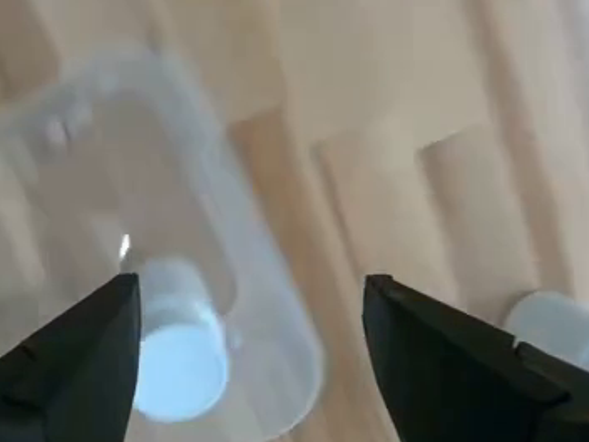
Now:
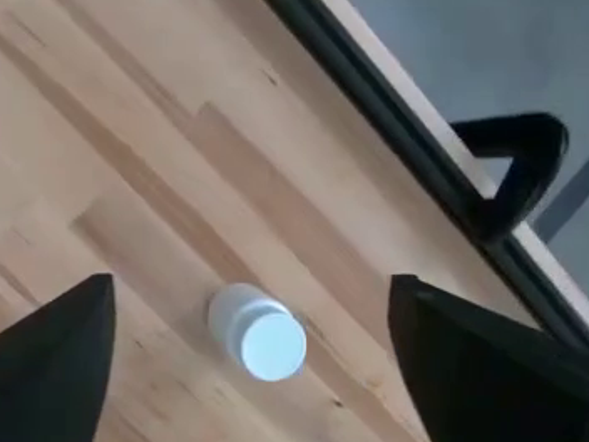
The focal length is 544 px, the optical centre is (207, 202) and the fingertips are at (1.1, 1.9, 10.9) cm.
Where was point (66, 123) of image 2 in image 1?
[466, 28]
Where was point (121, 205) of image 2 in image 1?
[479, 152]
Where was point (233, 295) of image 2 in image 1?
[566, 306]
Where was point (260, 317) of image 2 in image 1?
out of view
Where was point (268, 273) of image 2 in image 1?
[588, 293]
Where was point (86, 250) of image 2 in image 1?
[420, 189]
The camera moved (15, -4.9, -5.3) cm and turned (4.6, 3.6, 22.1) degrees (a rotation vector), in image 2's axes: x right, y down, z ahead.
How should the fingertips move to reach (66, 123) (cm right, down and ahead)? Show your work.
In image 1: (466, 28)
Lens distortion: small
With the camera's turn undone = (466, 28) rotated by (-4.6, -3.6, -22.1) degrees = (348, 4)
Parallax in x = 348 − 66 = 282 px
Pixels from centre = 348 − 207 = 141 px
Depth = (focal length × move right − pixels from centre × move ahead) / parallax = (544 × 15 − 141 × (-5.3)) / 282 = (8160 − (-747.3)) / 282 = 8907.3 / 282 = 31.6 cm
Right of the camera = (x − centre x) × depth / focal length = (66 − 207) × 31.6 / 544 = -8.2 cm
Down from the camera = (y − centre y) × depth / focal length = (123 − 202) × 31.6 / 544 = -4.6 cm
Offset = (right, down, depth) − fingertips = (-8.2, -4.6, 31.6) − (1.1, 1.9, 10.9) = (-9.3, -6.5, 20.7) cm
Between the fingers? no
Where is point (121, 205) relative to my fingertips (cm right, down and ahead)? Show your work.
In image 1: (479, 152)
Lens distortion: small
With the camera's turn undone = (479, 152) rotated by (-4.6, -3.6, -22.1) degrees = (407, 107)
Parallax in x = 407 − 121 = 286 px
Pixels from centre = 407 − 207 = 200 px
Depth = (focal length × move right − pixels from centre × move ahead) / parallax = (544 × 15 − 200 × (-5.3)) / 286 = (8160 − (-1060)) / 286 = 9220 / 286 = 32.2 cm
Right of the camera = (x − centre x) × depth / focal length = (121 − 207) × 32.2 / 544 = -5.1 cm
Down from the camera = (y − centre y) × depth / focal length = (205 − 202) × 32.2 / 544 = 0.2 cm
Offset = (right, down, depth) − fingertips = (-5.1, 0.2, 32.2) − (1.1, 1.9, 10.9) = (-6.2, -1.7, 21.3) cm
Between the fingers? no
